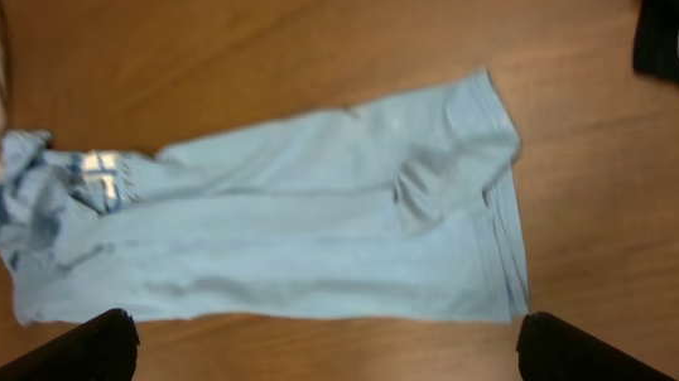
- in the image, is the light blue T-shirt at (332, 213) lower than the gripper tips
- No.
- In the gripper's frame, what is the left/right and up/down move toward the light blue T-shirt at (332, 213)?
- Move 0.1 in to the right and 4.6 in down.
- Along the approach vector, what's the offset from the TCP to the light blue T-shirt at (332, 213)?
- I'd say 10.6 in.
